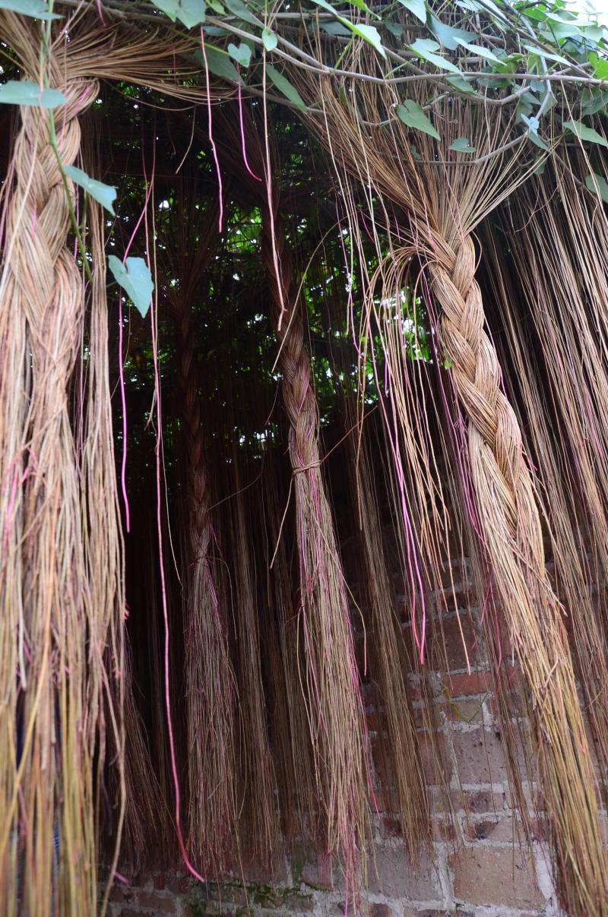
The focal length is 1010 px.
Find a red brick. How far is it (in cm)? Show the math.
Location: (494, 877)
Edges: (451, 866), (542, 896)
Size in the image = sqrt((542 - 451)^2 + (896 - 866)^2) = 96 px
Actual size ≈ 20.8 cm
Depth = focal length * actual size / size in the image = 1010 * 20.8 / 96 = 218.8 cm
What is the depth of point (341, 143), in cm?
172.5
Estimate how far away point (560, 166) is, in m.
1.957
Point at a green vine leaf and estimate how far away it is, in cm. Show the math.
Location: (134, 280)
Edges: (115, 255), (149, 308)
Size in the image = sqrt((149 - 115)^2 + (308 - 255)^2) = 63 px
Actual size ≈ 9.1 cm
Depth = focal length * actual size / size in the image = 1010 * 9.1 / 63 = 145.9 cm
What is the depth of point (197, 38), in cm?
155.4
